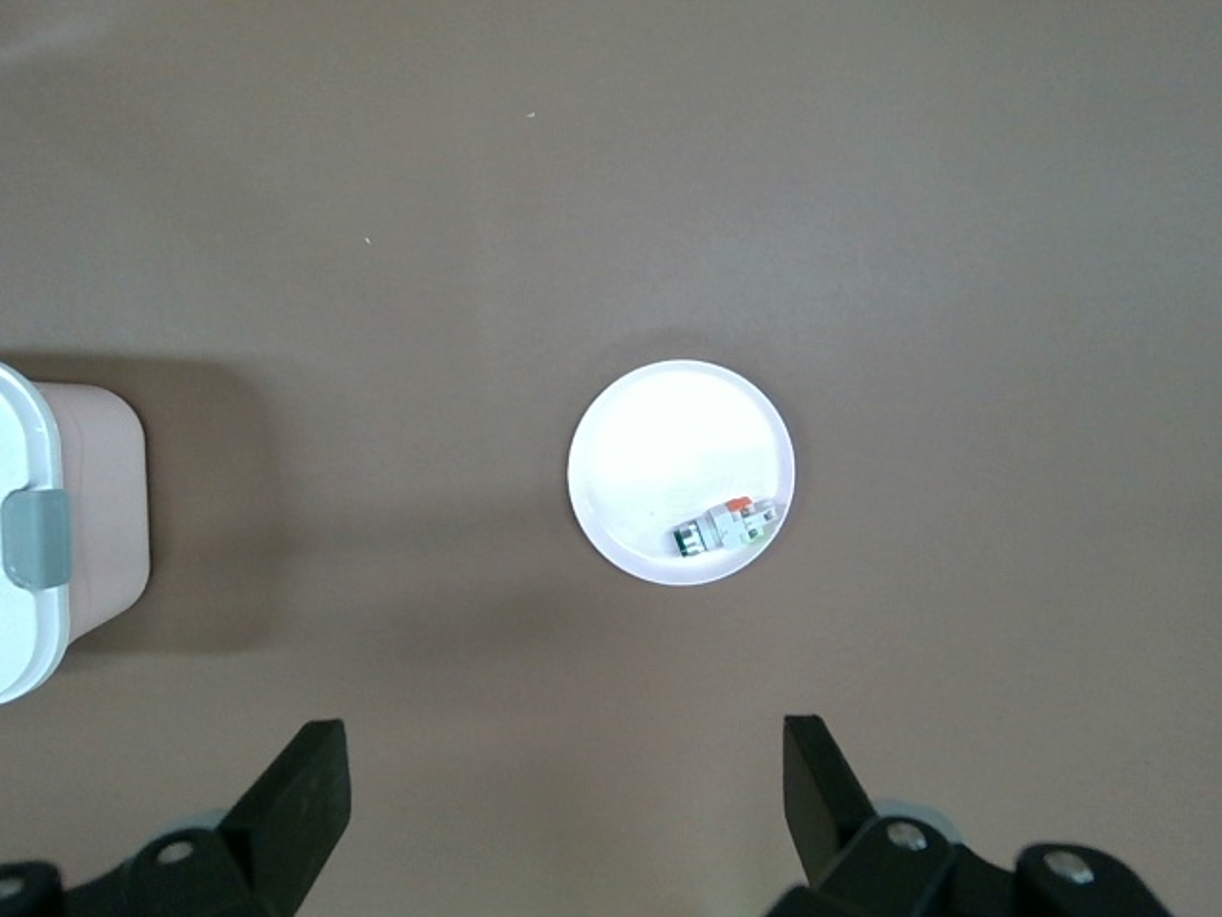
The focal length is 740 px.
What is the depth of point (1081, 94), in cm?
58.1
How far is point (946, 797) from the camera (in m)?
0.645
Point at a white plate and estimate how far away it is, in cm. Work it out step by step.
Location: (680, 438)
Endpoints: (568, 472), (795, 472)
Span in the image = 795 − 568 = 227 px
Physical span ≈ 18.6 cm
Depth = focal length × physical span ÷ span in the image = 740 × 18.6 ÷ 227 = 60.6 cm
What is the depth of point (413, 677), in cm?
64.5
